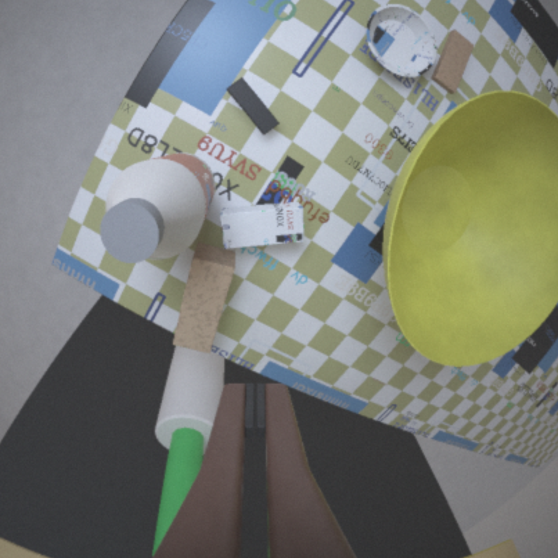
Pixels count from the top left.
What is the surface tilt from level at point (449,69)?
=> 1 deg.
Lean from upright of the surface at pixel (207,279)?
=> 90 deg.
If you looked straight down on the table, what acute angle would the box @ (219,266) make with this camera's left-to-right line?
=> 71 deg.
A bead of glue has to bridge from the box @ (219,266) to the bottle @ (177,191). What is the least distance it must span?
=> 25 mm.
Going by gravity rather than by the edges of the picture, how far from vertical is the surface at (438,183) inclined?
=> 90 deg.
